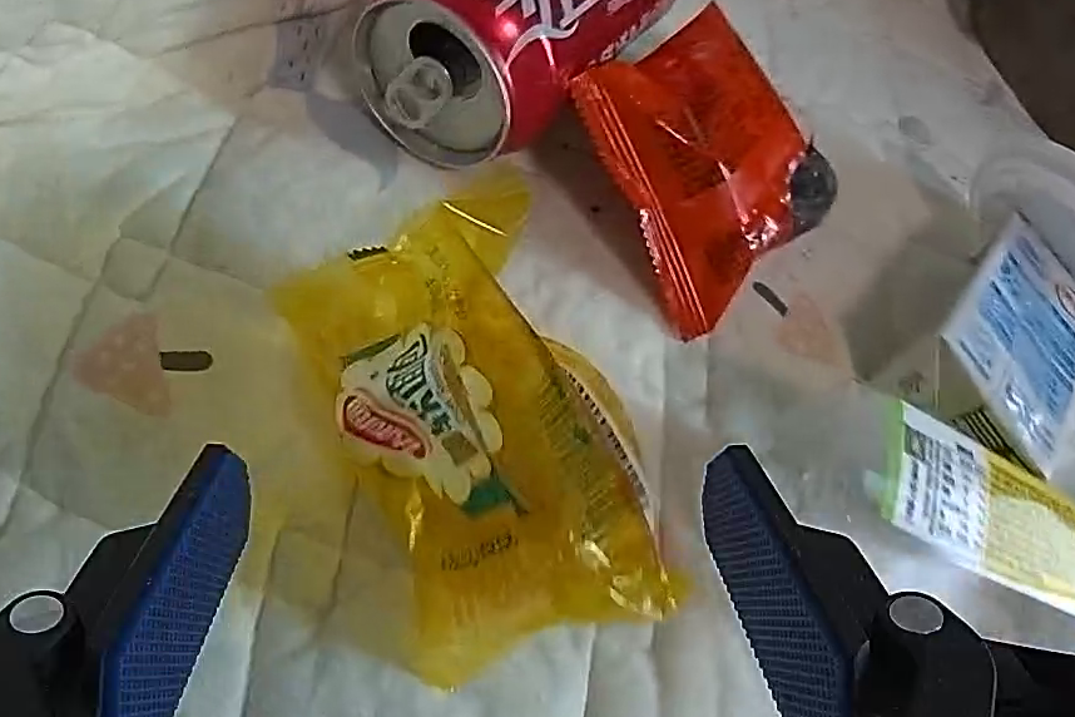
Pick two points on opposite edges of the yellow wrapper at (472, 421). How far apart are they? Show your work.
Physical size ≈ 8.7 cm
Edge pixels: (400, 229), (548, 625)
Size in the image = √((548 − 400)² + (625 − 229)²) = 423 px
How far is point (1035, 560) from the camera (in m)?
0.154
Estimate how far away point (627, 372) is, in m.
0.218
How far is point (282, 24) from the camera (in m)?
0.239
